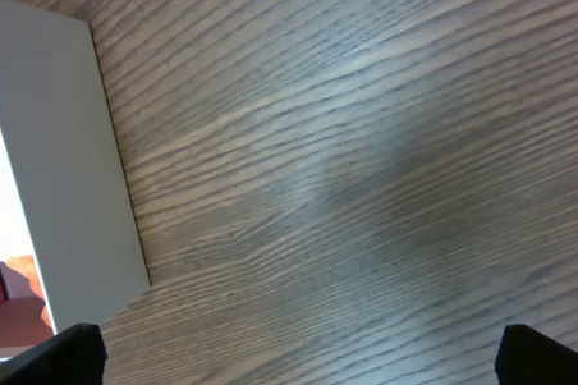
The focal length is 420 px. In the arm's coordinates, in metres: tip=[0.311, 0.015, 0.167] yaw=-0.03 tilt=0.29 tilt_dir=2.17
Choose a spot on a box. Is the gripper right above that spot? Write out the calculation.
Box: at (30, 44)
Going straight down, the gripper lands at: (343, 198)
Gap right in the picture ≈ -0.167 m
Gap up in the picture ≈ 0.089 m
Picture right, in the arm's axes = (cos(yaw), sin(yaw)) = (cos(-0.03), sin(-0.03)) = (1.000, -0.030)
Picture up, in the arm's axes = (-sin(yaw), cos(yaw)) = (0.030, 1.000)
Move = gap right × picture right + gap up × picture up = -0.167 × (1.000, -0.030) + 0.089 × (0.030, 1.000) = (-0.164, 0.094) m
Target = tip + move = (0.311, 0.015) + (-0.164, 0.094) = (0.147, 0.109) m
Length of the move = √((-0.164)² + 0.094²) = 0.189 m
Lined up (within 0.02 m)? 0.189 ≥ 0.02, so no
